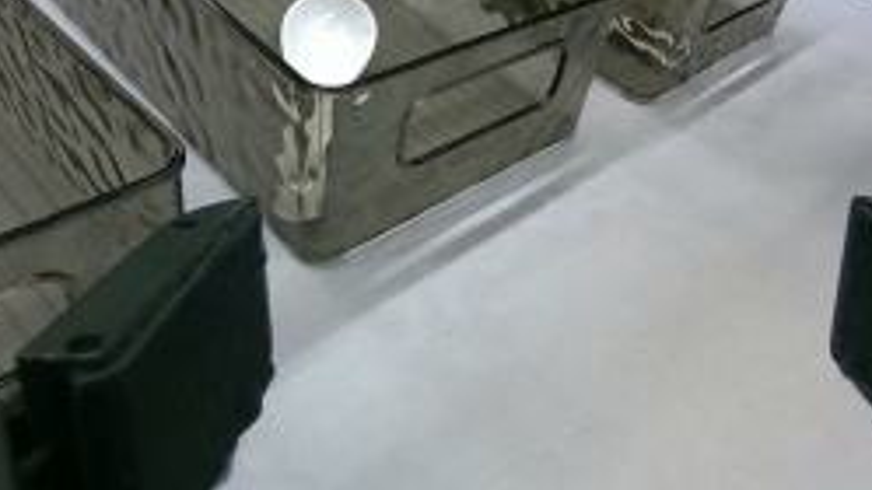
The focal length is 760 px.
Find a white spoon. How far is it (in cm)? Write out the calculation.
Pixel: (327, 36)
Endpoints: (281, 36), (376, 36)
Size in the image = 376 - 281 = 95 px
Real size ~ 4.2 cm
Depth = focal length * real size / size in the image = 760 * 4.2 / 95 = 33.6 cm
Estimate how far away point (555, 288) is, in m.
0.28
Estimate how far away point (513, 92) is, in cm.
36.6
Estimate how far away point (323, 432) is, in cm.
22.2
